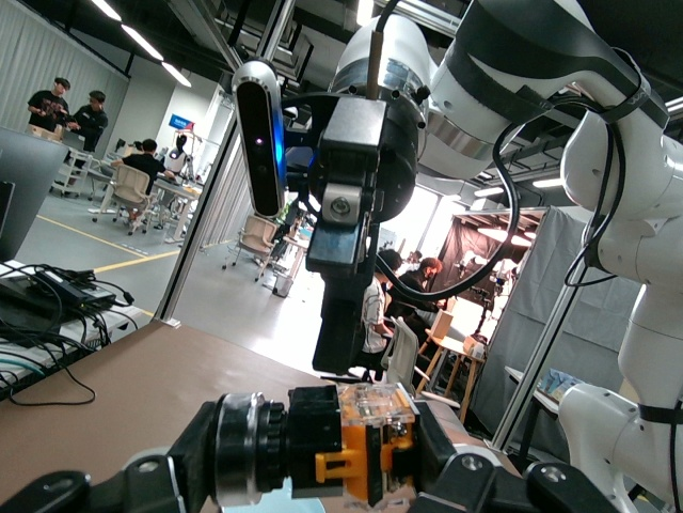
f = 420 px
Say the depth of point (308, 111). In millimeters, please. Return JSON.
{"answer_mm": 266}
Need depth of point (314, 382) from the camera. In millimeters, please. Return JSON.
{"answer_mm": 1334}
Which is farther away in this picture, point (28, 332) or point (367, 393)? Return JSON.
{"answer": "point (28, 332)"}
So is point (129, 388) further from the camera than 1900 millimeters, would you say? Return JSON.
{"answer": false}
Find the distance between point (417, 463) and the camera. In millimeters, please. Return JSON.
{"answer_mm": 131}
